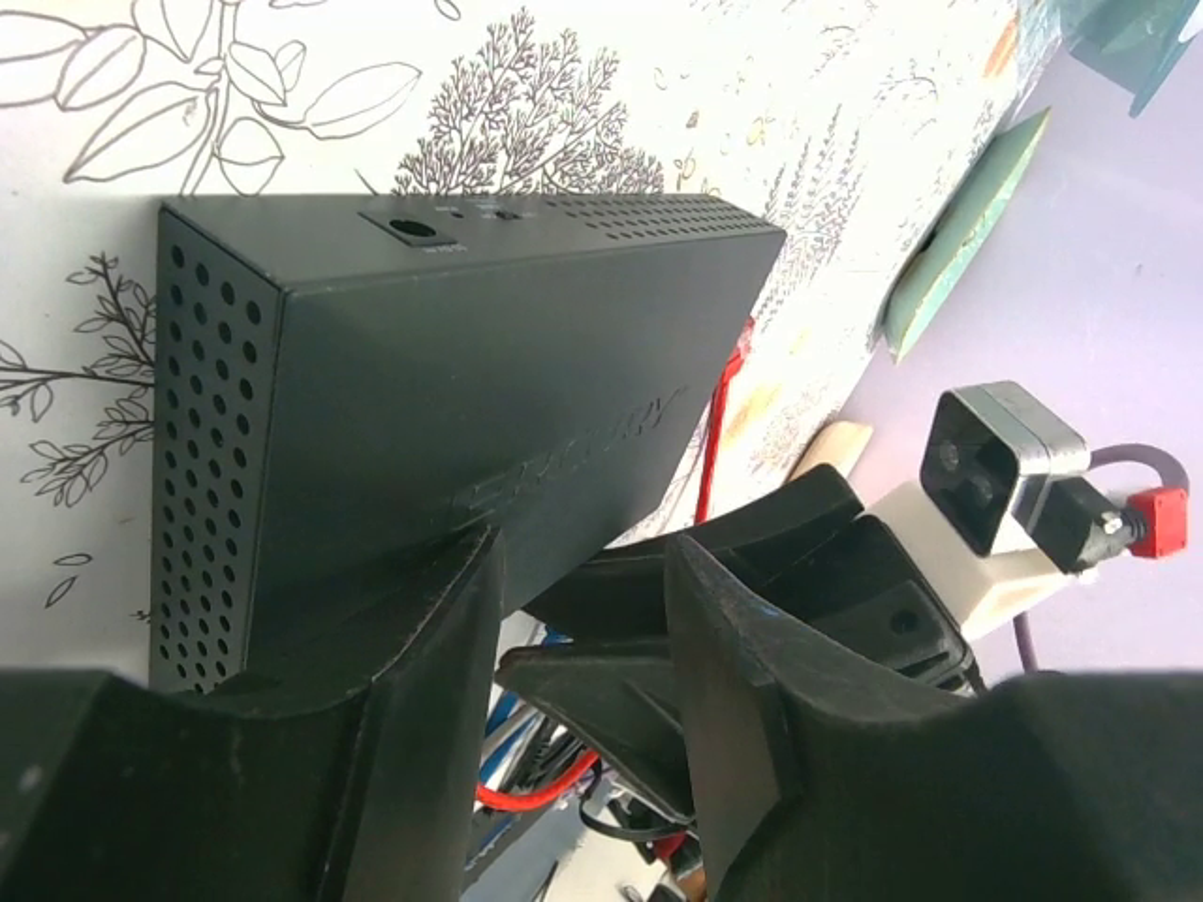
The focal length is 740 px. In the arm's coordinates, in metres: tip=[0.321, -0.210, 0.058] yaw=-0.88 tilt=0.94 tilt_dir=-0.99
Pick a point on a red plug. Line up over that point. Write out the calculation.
Red plug: at (1168, 521)
Spot straight below the gripper: (516, 505)
Gap right in the picture ≈ 0.126 m
Gap up in the picture ≈ -0.048 m
Picture right, in the arm's axes = (cos(yaw), sin(yaw)) = (cos(-0.88), sin(-0.88)) = (0.637, -0.771)
Picture up, in the arm's axes = (-sin(yaw), cos(yaw)) = (0.771, 0.637)
Move = gap right * picture right + gap up * picture up = 0.126 * (0.637, -0.771) + (-0.048) * (0.771, 0.637) = (0.043, -0.128) m
Target = tip + move = (0.321, -0.210) + (0.043, -0.128) = (0.364, -0.338) m
Distance to move = sqrt(0.043^2 + (-0.128)^2) = 0.135 m
Lined up already (within 0.02 m)? 0.135 >= 0.02, so no
